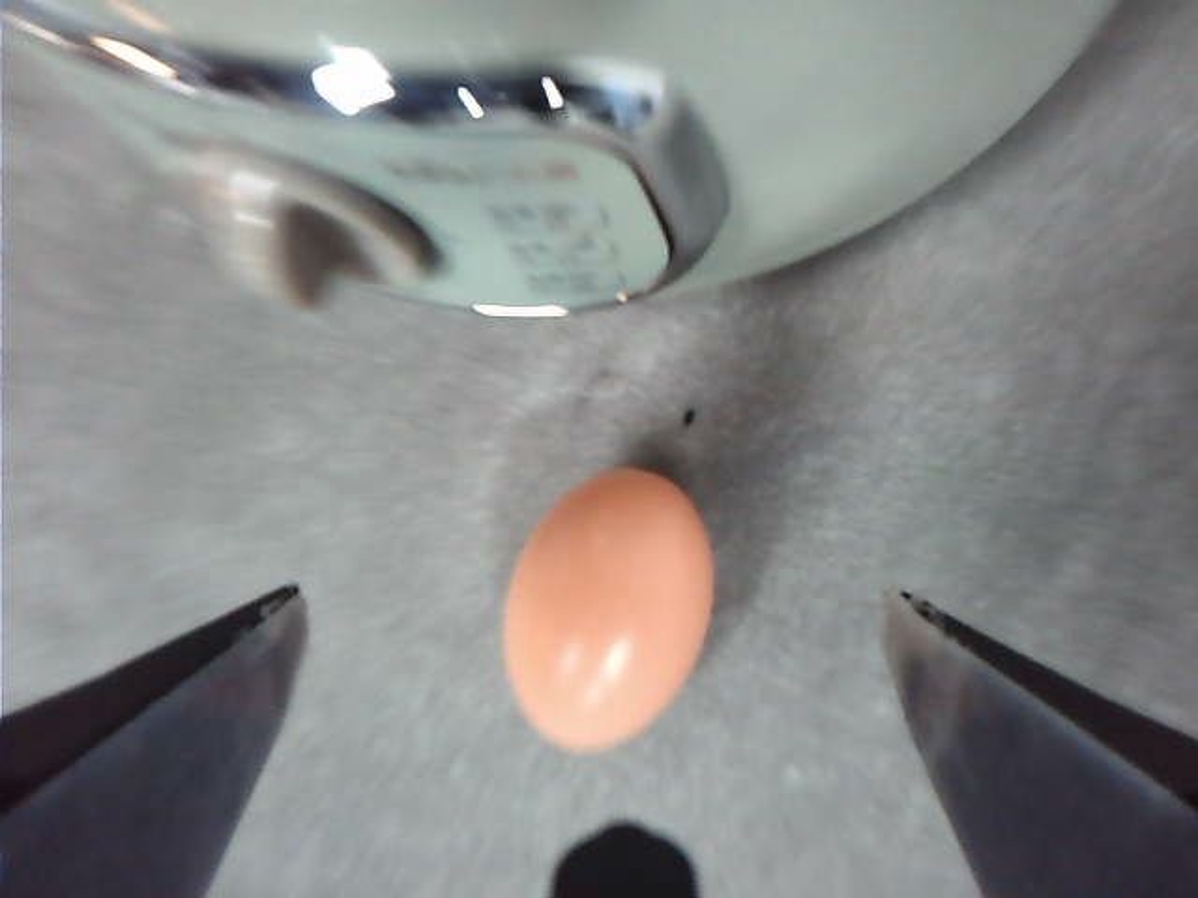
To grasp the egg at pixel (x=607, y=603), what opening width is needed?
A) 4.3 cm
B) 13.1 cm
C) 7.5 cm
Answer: A)
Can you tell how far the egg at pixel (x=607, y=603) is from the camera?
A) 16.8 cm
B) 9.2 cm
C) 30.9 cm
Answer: A)
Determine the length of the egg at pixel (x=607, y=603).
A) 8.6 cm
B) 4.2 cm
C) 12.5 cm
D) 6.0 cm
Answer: D)
